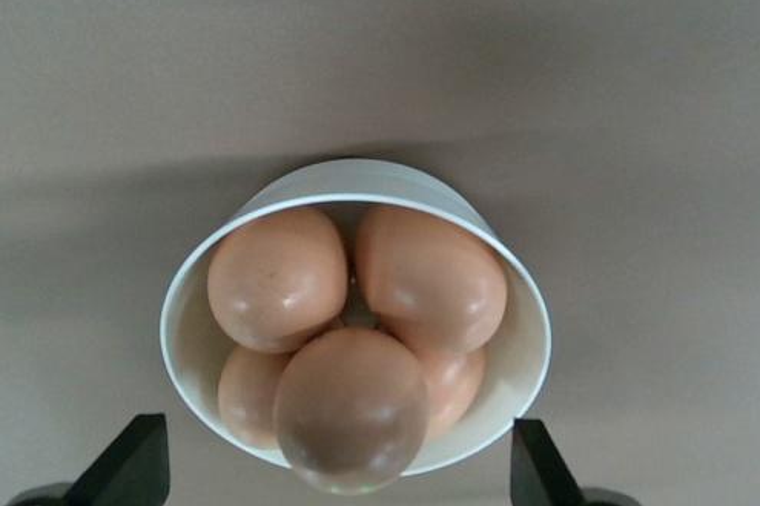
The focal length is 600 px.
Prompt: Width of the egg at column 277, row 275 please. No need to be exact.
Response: That'd be about 4 centimetres.

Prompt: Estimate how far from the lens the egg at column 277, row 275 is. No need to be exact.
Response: Around 17 centimetres.

